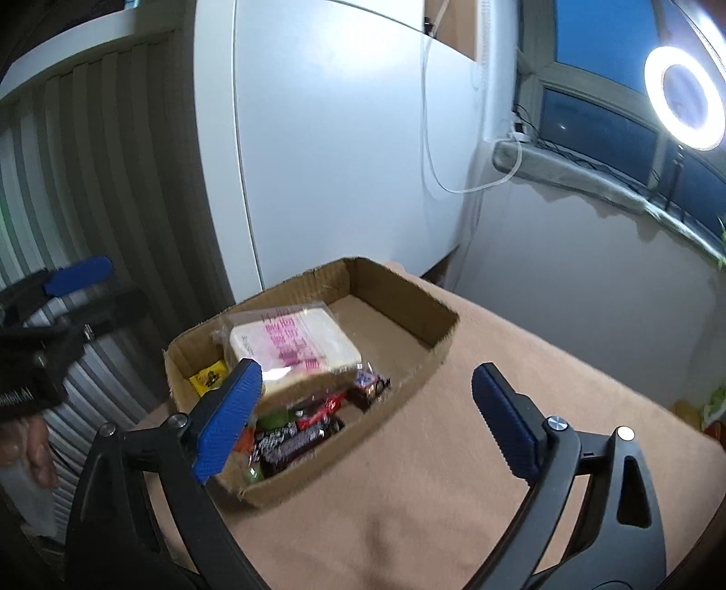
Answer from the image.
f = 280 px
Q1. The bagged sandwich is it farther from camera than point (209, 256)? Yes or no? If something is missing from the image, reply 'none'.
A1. no

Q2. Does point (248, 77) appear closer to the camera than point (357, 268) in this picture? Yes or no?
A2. yes

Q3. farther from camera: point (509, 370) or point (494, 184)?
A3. point (494, 184)

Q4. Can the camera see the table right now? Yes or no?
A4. yes

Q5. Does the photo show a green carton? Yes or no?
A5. no

